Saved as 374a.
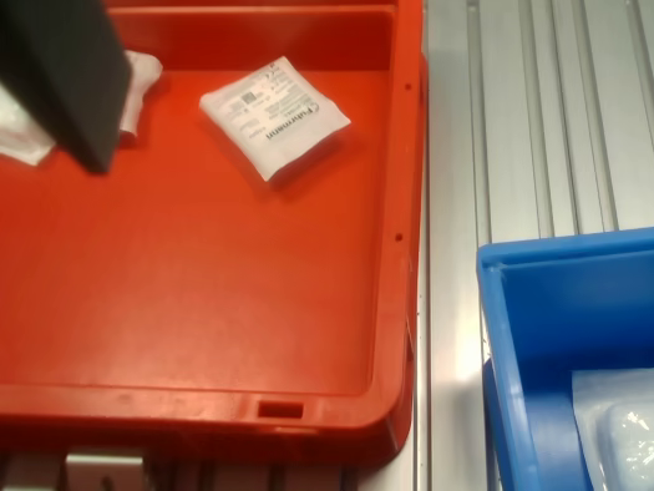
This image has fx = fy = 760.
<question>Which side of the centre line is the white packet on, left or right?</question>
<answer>right</answer>
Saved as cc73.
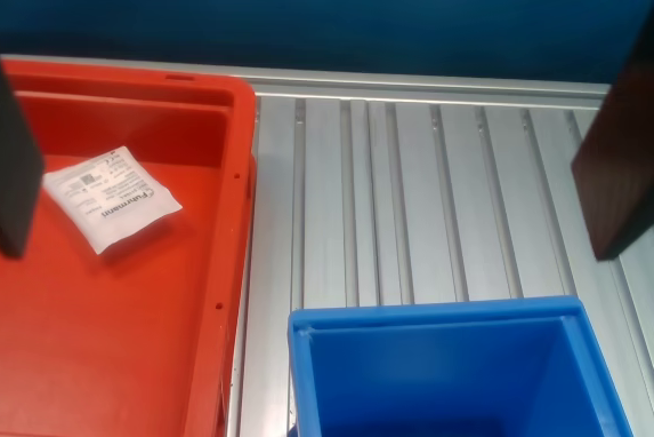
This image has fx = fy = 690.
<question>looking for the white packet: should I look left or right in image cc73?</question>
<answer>left</answer>
